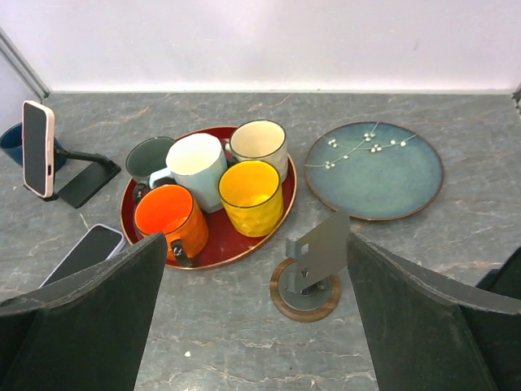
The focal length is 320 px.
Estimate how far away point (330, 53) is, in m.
0.650
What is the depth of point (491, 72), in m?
0.608
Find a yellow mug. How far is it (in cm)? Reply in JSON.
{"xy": [251, 195], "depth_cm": 51.3}
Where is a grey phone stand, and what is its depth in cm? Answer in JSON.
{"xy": [313, 261], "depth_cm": 35.1}
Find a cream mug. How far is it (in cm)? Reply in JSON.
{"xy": [259, 142], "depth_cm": 51.1}
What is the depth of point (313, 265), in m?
0.350
